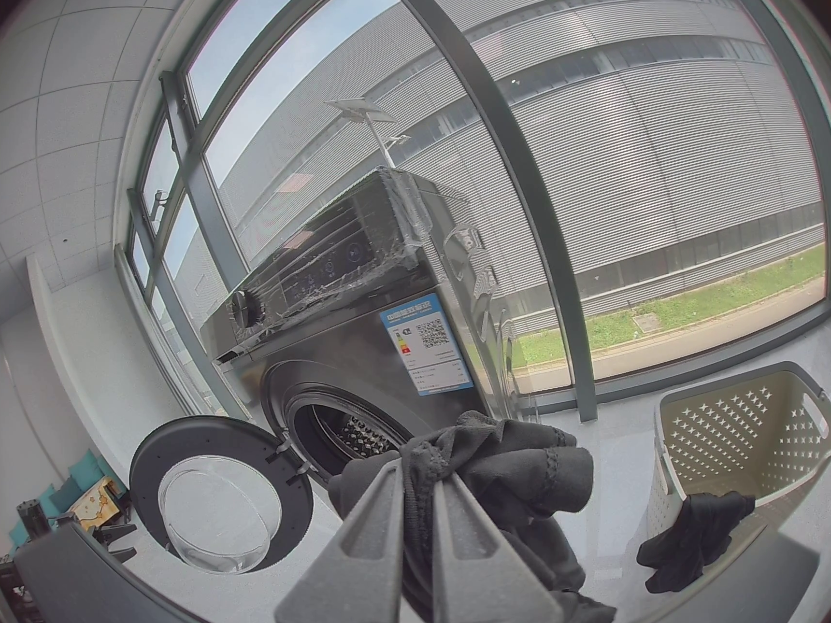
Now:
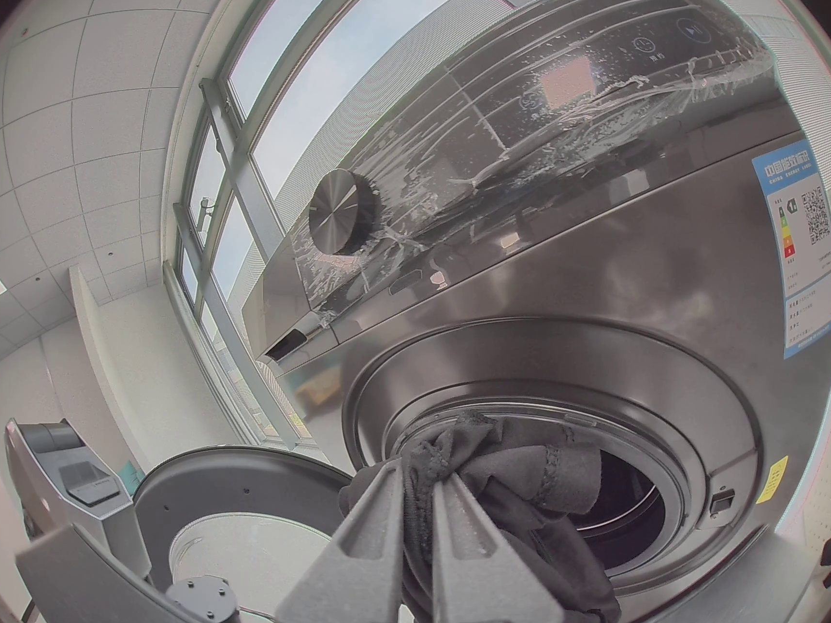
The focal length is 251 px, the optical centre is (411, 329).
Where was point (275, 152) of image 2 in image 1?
[224, 156]
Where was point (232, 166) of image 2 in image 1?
[185, 165]
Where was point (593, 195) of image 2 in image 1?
[317, 327]
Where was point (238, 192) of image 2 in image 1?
[189, 191]
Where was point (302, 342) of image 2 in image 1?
[236, 356]
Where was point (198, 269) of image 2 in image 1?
[150, 256]
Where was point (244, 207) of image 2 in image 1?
[193, 203]
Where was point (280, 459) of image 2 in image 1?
[226, 421]
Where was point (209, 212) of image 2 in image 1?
[162, 203]
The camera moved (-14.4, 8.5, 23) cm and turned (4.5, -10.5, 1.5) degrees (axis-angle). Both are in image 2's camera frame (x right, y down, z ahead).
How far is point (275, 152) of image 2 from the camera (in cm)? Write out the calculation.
In image 1: (224, 156)
Lens distortion: too large to triangulate
Depth by eye ≈ 110.9 cm
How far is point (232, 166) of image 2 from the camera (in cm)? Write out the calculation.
In image 1: (185, 165)
Lens distortion: too large to triangulate
Depth by eye ≈ 112.2 cm
